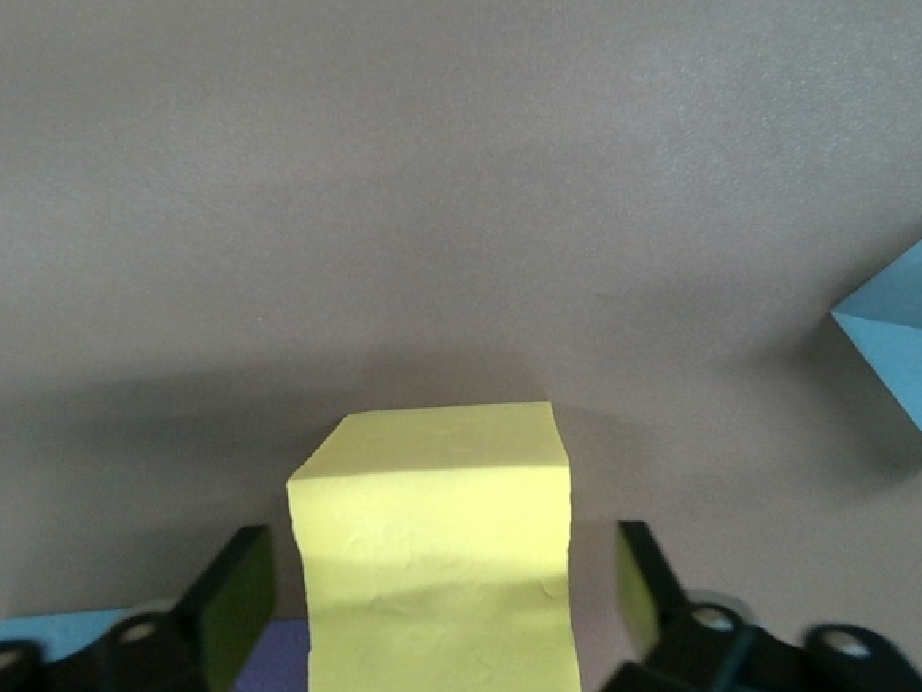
If motion from the blue block at <918, 318>'s position to the yellow block at <430, 513>'s position continued one more equal step, would it end up to the left or right of the yellow block at <430, 513>?
Answer:
Left.
To drag the yellow block at <430, 513> away from the blue block at <918, 318>, should I pull it leftward in the picture?
Answer:
Yes.
Turn the image a quarter turn counterclockwise. Which of the yellow block at <430, 513> or the blue block at <918, 318> would then be further left?
Answer:
The blue block.
